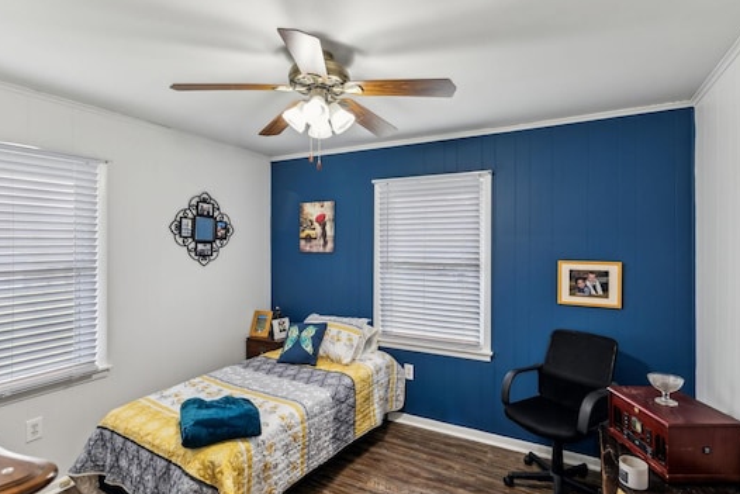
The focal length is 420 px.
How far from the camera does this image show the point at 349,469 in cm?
290

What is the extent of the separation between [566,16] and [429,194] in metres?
1.91

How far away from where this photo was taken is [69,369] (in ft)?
9.06

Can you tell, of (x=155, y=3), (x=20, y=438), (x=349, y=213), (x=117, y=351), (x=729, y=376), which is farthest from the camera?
(x=349, y=213)

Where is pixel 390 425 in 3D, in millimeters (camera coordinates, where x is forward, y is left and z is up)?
(3612, -180, -1563)

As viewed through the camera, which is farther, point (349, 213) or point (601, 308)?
point (349, 213)

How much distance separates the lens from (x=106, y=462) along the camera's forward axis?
229 cm

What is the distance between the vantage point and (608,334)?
9.41 ft

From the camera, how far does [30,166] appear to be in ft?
8.52

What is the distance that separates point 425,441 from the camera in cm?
331

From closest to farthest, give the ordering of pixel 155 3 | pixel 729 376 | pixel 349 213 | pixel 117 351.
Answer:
pixel 155 3, pixel 729 376, pixel 117 351, pixel 349 213

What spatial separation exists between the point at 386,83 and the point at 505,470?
264 cm

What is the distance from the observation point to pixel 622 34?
6.16ft

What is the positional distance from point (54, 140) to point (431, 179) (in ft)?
8.70

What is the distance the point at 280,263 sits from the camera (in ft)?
14.4

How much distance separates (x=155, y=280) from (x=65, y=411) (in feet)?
3.40

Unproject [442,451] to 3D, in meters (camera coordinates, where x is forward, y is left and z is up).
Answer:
(3.15, -0.56, -1.56)

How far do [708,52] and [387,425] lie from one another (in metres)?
3.31

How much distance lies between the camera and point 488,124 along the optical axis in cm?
320

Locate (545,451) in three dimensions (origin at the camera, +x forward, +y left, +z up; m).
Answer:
(3.07, -1.31, -1.53)

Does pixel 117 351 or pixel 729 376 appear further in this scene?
pixel 117 351

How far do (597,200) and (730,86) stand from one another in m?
1.01

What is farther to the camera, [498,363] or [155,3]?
[498,363]
